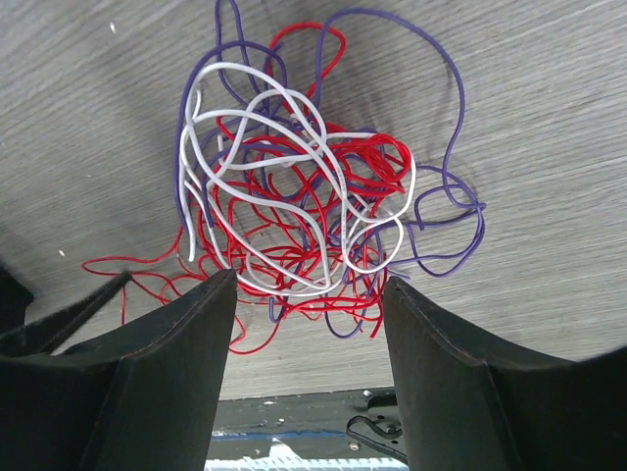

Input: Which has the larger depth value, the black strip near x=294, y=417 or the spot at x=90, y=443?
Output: black strip near x=294, y=417
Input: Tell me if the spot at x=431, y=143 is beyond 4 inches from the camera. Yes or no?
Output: Yes
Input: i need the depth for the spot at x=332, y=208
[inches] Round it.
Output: 8
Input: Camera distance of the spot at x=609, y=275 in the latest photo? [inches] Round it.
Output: 8
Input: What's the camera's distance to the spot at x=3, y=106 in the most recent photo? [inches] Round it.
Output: 8
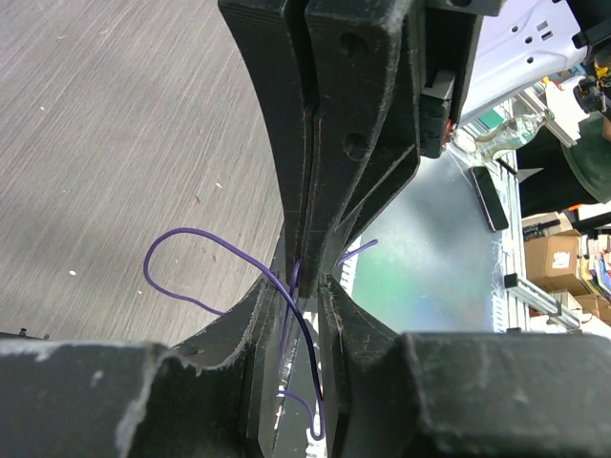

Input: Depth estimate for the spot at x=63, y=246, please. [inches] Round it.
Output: 14
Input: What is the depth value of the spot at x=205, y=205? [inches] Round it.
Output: 17
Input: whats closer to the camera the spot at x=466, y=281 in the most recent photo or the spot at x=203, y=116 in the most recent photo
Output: spot at x=203, y=116 in the most recent photo
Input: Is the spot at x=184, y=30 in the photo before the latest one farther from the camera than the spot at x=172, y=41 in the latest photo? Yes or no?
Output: No
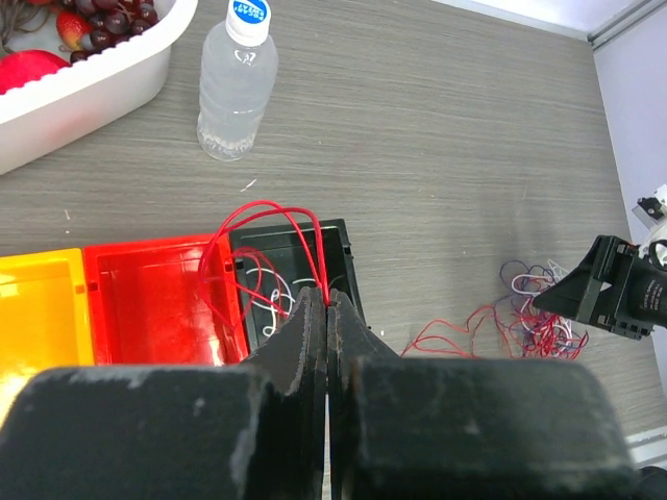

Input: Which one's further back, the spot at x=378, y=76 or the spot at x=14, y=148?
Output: spot at x=378, y=76
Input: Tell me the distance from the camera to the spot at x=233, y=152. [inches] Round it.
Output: 18
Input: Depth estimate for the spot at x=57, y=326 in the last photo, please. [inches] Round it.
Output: 15
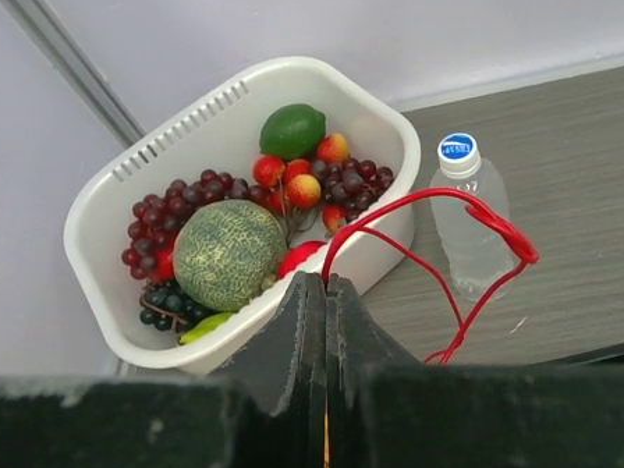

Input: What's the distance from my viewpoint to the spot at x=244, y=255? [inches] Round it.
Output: 21
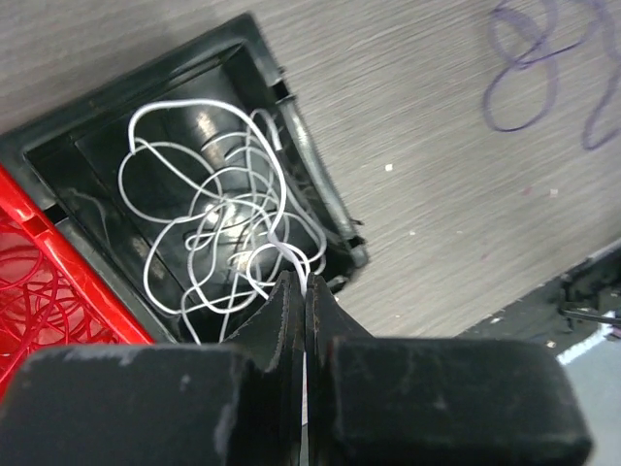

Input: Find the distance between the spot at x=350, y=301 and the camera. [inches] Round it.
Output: 13
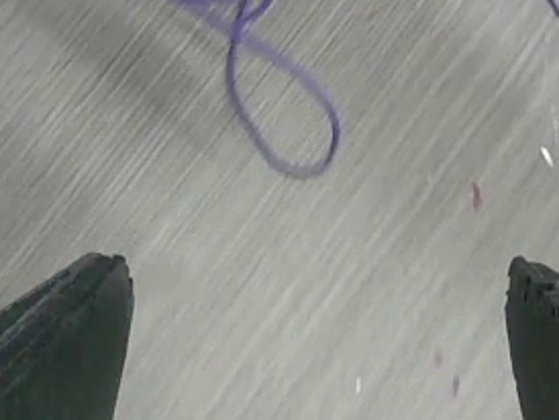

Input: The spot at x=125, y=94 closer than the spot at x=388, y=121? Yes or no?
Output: Yes
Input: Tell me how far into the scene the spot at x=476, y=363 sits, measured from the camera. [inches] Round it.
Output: 12
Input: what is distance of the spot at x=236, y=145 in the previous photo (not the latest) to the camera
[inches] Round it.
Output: 10
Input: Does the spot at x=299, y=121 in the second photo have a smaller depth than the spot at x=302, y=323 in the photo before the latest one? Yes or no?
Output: No
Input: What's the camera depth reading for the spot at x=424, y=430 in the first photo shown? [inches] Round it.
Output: 4
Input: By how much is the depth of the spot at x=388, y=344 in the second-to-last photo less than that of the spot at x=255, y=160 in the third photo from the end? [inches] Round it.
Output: 26
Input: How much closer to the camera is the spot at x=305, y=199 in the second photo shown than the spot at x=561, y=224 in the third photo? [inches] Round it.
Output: 20
